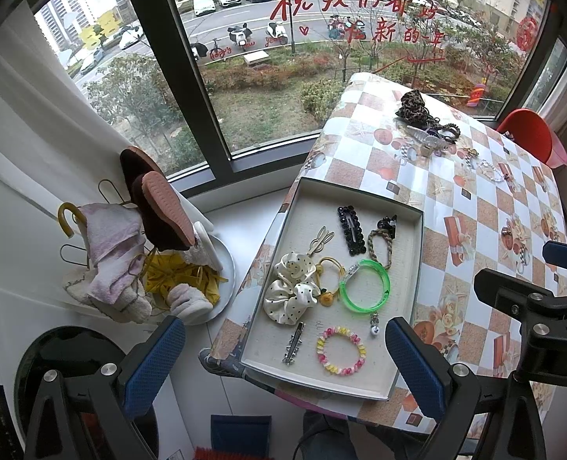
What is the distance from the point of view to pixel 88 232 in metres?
0.404

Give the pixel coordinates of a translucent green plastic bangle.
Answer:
(364, 287)

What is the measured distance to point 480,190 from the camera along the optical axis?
39.3cm

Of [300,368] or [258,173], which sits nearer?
[300,368]

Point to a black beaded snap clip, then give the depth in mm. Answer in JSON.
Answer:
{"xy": [350, 229], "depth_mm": 363}

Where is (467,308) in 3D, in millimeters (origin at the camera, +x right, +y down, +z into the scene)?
(309, 125, 303)

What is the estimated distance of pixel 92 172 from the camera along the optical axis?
0.472 metres

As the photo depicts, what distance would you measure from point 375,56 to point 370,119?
409 mm

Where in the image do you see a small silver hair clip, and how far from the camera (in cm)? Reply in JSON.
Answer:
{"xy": [294, 343], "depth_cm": 29.9}

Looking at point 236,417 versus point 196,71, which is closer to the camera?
point 196,71

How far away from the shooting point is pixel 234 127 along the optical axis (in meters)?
0.813

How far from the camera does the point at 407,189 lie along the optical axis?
40.2 cm

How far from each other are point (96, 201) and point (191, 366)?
0.684 metres

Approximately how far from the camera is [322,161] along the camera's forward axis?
433 mm

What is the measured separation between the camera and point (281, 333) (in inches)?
12.35

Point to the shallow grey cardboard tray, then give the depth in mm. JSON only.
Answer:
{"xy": [406, 217], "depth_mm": 366}

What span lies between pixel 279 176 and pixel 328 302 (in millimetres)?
776

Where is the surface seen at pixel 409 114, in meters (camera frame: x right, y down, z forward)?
(0.282, -0.267, 0.451)

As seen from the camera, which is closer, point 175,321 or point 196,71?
point 175,321

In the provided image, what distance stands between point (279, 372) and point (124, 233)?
1.517 feet

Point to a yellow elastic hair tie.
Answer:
(330,277)

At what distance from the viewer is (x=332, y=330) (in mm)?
306

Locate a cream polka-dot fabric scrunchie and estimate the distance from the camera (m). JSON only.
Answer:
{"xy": [292, 289], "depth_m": 0.320}
